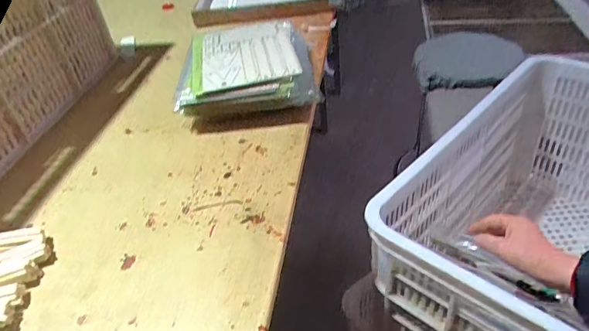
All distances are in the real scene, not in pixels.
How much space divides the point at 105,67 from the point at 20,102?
19.6 cm

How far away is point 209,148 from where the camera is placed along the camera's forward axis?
569mm

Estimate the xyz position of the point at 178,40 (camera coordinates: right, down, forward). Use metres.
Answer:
(-0.218, -0.235, 0.843)

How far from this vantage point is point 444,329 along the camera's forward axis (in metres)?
0.579

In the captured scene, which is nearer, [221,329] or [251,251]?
[221,329]

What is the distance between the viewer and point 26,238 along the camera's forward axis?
1.469 ft

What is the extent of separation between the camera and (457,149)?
75.2 centimetres

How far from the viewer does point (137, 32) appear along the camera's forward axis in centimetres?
89.9

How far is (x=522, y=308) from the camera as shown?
0.467 m

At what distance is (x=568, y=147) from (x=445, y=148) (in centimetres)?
43.2

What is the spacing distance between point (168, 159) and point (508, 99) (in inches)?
25.66

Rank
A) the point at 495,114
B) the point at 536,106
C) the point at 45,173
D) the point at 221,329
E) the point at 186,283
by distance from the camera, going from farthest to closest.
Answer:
the point at 536,106 → the point at 495,114 → the point at 45,173 → the point at 186,283 → the point at 221,329

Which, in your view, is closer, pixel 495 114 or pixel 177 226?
pixel 177 226

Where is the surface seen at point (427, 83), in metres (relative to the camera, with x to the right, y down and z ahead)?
(0.428, -0.263, 1.445)

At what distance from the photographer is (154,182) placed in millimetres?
528

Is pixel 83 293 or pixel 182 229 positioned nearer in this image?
pixel 83 293

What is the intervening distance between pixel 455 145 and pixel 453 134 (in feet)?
0.093

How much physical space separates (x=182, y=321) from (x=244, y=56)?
378 millimetres

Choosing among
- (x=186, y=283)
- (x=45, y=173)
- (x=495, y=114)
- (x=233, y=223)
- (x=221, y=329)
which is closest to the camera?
(x=221, y=329)

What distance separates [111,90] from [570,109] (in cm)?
86.9

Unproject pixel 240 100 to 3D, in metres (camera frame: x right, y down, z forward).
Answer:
(-0.069, -0.084, 0.579)

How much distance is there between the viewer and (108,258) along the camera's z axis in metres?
0.442

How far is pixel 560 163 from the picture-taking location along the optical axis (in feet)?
3.198
